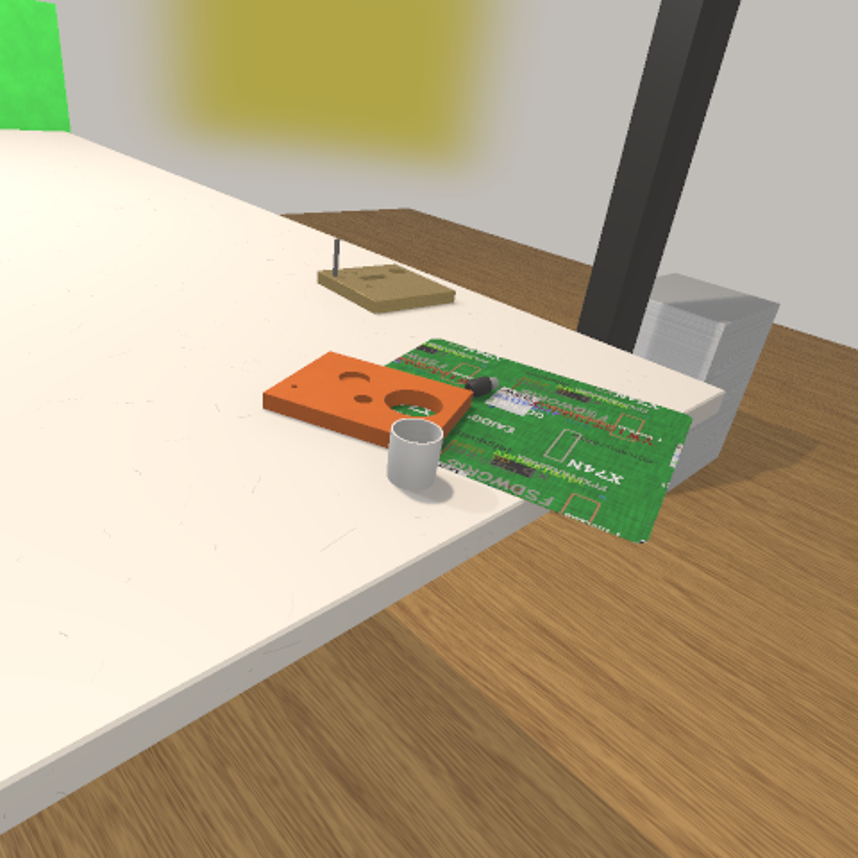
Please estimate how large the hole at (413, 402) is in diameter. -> 51 mm
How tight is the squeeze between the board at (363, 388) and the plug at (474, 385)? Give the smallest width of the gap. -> 11 mm
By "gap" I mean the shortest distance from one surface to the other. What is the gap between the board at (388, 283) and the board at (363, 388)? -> 173 mm
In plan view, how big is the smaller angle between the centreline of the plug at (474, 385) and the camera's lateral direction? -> 41 deg
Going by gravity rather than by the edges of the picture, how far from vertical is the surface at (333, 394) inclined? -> 90 deg
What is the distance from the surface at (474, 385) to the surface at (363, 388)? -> 107 mm
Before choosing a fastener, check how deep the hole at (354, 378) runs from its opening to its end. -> 5 mm
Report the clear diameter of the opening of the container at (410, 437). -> 35 mm
